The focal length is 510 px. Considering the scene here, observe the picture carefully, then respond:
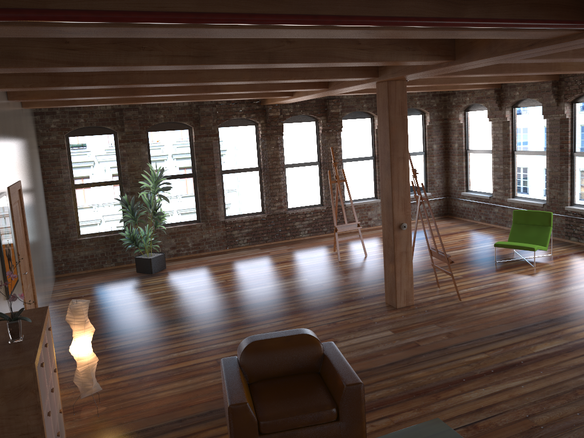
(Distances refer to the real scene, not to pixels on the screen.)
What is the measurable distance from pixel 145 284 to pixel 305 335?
516 cm

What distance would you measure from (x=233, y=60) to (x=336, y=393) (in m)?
2.86

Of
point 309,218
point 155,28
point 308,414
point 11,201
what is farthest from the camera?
point 309,218

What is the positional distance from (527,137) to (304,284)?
19.7 ft

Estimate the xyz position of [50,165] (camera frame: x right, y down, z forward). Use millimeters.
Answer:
(-4563, -566, 9544)

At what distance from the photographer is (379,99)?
6.76 m

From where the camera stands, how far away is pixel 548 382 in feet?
15.8

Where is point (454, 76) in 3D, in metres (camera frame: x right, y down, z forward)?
(2.31, -1.68, 7.15)

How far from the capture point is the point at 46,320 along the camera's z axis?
3996mm

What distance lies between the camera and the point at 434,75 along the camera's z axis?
20.5ft

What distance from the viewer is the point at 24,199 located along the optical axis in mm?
6681

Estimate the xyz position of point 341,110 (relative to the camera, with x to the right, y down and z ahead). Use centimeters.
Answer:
(114, -197, 1164)

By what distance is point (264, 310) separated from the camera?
7227 mm

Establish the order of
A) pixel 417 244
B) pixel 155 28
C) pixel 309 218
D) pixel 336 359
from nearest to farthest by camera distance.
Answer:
pixel 155 28 → pixel 336 359 → pixel 417 244 → pixel 309 218

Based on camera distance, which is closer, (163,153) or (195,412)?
(195,412)

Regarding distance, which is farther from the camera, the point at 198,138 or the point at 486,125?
the point at 486,125

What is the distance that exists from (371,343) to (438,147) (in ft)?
26.2

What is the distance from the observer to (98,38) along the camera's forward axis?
12.7 ft

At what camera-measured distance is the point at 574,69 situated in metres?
7.74

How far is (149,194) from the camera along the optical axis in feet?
33.2

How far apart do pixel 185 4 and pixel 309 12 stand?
72 centimetres

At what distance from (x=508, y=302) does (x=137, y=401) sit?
4919 millimetres

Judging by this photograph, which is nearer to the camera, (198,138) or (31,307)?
(31,307)
